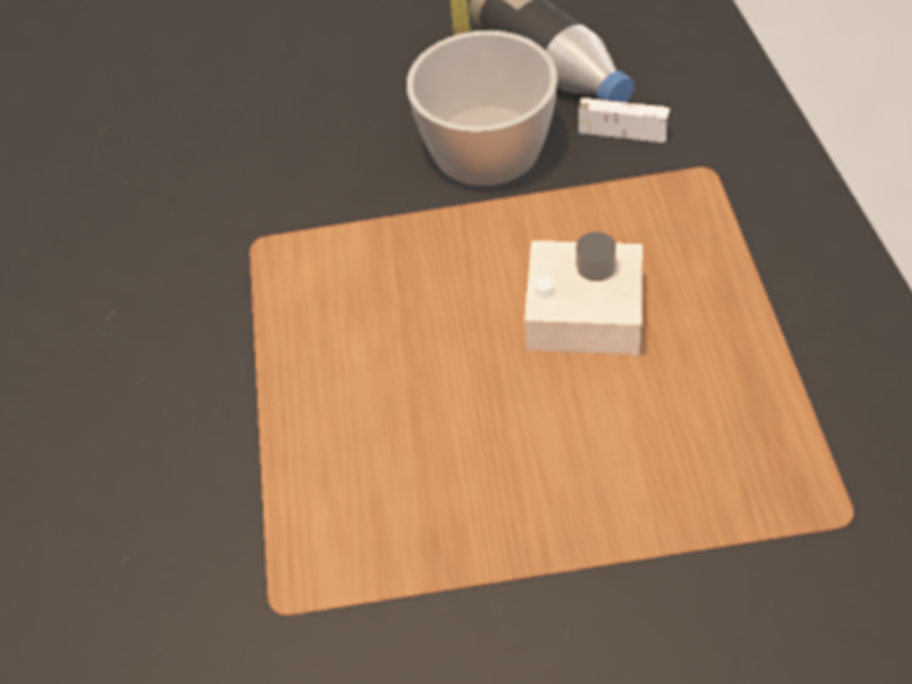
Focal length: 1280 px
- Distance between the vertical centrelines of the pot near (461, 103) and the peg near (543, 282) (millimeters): 199
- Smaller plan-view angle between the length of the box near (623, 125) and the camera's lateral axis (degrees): 14
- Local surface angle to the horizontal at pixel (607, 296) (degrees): 0
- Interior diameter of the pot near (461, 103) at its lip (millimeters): 113
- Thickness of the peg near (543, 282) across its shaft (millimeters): 14
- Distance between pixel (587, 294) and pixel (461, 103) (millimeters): 259
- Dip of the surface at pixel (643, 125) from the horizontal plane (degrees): 88
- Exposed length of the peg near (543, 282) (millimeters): 10
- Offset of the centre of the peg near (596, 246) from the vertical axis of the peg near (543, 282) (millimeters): 45
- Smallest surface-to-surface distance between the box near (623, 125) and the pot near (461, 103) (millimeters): 26
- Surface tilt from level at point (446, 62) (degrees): 83
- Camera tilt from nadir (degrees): 37
